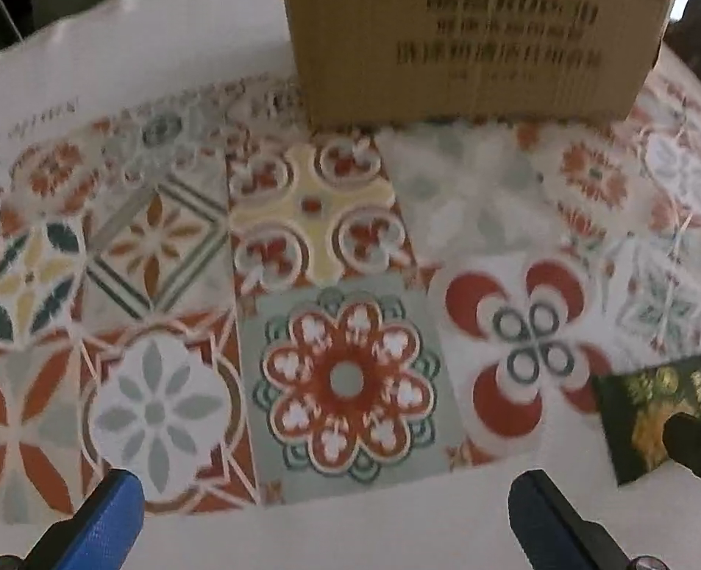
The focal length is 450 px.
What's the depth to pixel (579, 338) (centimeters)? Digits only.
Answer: 20
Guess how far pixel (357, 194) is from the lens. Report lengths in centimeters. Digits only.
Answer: 25
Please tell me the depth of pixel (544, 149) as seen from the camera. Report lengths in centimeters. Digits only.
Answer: 27
